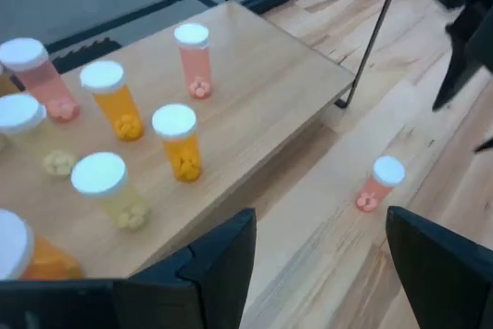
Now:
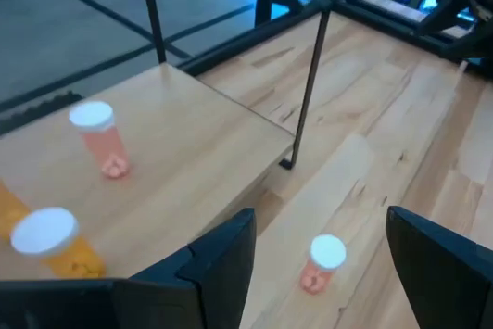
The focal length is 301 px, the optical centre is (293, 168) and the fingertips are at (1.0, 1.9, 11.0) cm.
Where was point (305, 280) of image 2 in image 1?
[359, 200]
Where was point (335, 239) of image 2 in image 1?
[395, 161]
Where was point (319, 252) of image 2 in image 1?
[381, 170]
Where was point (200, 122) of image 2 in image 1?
[268, 56]
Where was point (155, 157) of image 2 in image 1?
[230, 84]
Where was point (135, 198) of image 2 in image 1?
[217, 117]
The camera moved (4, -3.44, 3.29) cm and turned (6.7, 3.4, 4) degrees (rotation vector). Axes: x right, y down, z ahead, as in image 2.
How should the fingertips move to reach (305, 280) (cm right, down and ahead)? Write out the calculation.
Match in image 1: (359, 200)
Lens distortion: small
With the camera's turn undone = (359, 200) rotated by (-6.7, -3.4, -4) degrees = (345, 231)
Disparity in y = 231 - 280 = -49 px
Pixels from centre = 231 - 168 = 63 px
Depth = (focal length * move down - pixels from centre * move ahead) / disparity = (301 * (-3.44) - 63 * 3.29) / (-49) = (-1035.44 - 207.27) / (-49) = -1242.71 / (-49) = 25.4 cm
Right of the camera = (x - centre x) * depth / focal length = (305 - 293) * 25.4 / 301 = 1.0 cm
Down from the camera = (y - centre y) * depth / focal length = (280 - 168) * 25.4 / 301 = 9.5 cm
From the fingertips = (right, down, depth) - fingertips = (1.0, 9.5, 25.4) - (1.0, 1.9, 11.0) = (0.0, 7.6, 14.4) cm
Would the fingertips close on that exact spot? no
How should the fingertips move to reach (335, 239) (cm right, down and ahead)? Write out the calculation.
Match in image 1: (395, 161)
Lens distortion: small
With the camera's turn undone = (395, 161) rotated by (-6.7, -3.4, -4) degrees = (376, 190)
Disparity in y = 190 - 239 = -49 px
Pixels from centre = 190 - 168 = 22 px
Depth = (focal length * move down - pixels from centre * move ahead) / disparity = (301 * (-3.44) - 22 * 3.29) / (-49) = (-1035.44 - 72.38) / (-49) = -1107.82 / (-49) = 22.6 cm
Right of the camera = (x - centre x) * depth / focal length = (335 - 293) * 22.6 / 301 = 3.2 cm
Down from the camera = (y - centre y) * depth / focal length = (239 - 168) * 22.6 / 301 = 5.3 cm
From the fingertips = (right, down, depth) - fingertips = (3.2, 5.3, 22.6) - (1.0, 1.9, 11.0) = (2.2, 3.4, 11.6) cm
Would the fingertips close on that exact spot? no
